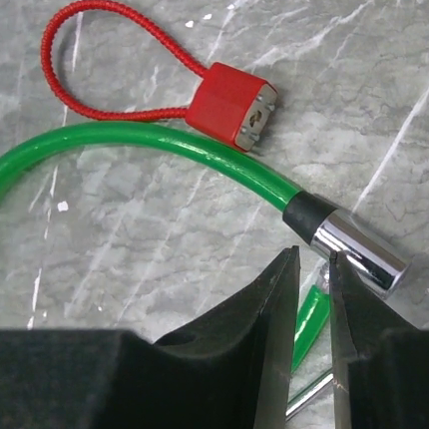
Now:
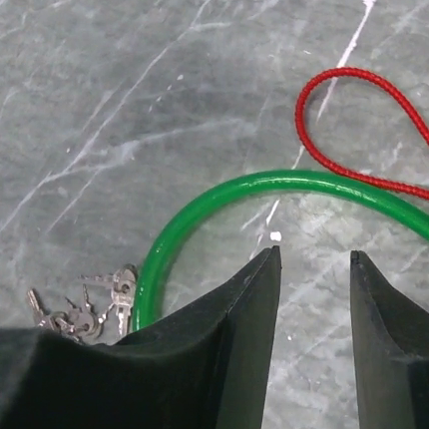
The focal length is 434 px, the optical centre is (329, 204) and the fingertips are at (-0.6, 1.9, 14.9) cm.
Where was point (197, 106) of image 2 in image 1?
out of view
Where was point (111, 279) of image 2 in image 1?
out of view
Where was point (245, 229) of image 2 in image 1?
[34, 209]
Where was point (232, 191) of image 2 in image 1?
[7, 170]
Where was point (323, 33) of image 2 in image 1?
out of view
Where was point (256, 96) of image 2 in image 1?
[11, 65]
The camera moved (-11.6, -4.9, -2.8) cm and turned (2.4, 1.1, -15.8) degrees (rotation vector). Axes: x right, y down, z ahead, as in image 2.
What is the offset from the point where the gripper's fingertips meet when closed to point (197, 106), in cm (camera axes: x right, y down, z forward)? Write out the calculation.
Same point in image 1: out of view, so can't triangulate
Depth: about 28.6 cm
Right of the camera = (x - centre x) * depth / focal length = (197 - 329) * 28.6 / 434 = -8.7 cm
Down from the camera = (y - centre y) * depth / focal length = (106 - 204) * 28.6 / 434 = -6.5 cm
From the fingertips = (right, down, depth) - fingertips = (-8.7, -6.5, 28.6) - (-0.6, 1.9, 14.9) = (-8.1, -8.4, 13.7) cm
If I closed now, would that point be between the fingertips? no
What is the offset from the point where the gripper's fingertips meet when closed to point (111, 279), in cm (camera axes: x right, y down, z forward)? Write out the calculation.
Same point in image 1: out of view, so can't triangulate
Depth: about 28.1 cm
Right of the camera = (x - centre x) * depth / focal length = (111 - 329) * 28.1 / 434 = -14.1 cm
Down from the camera = (y - centre y) * depth / focal length = (279 - 204) * 28.1 / 434 = 4.9 cm
From the fingertips = (right, down, depth) - fingertips = (-14.1, 4.9, 28.1) - (-0.6, 1.9, 14.9) = (-13.5, 3.0, 13.2) cm
If I closed now, would that point be between the fingertips? no
